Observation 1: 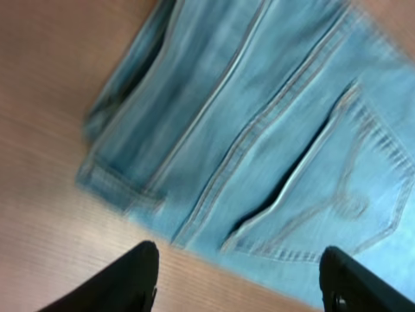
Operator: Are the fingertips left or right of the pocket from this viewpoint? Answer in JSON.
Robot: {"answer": "left"}
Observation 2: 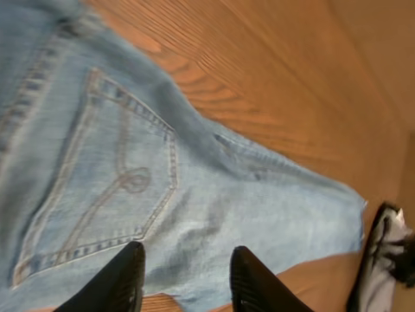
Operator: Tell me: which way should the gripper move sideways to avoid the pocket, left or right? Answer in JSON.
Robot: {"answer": "right"}
